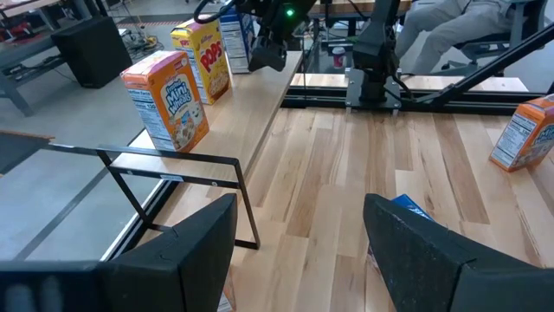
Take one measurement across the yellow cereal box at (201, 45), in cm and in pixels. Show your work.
Real size: about 12.8 cm
Edges: (189, 21), (224, 91)
Apparent size = sqrt((224 - 189)^2 + (91 - 21)^2) = 78 px
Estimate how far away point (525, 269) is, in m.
0.05
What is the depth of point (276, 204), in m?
0.50
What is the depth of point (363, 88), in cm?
67.5
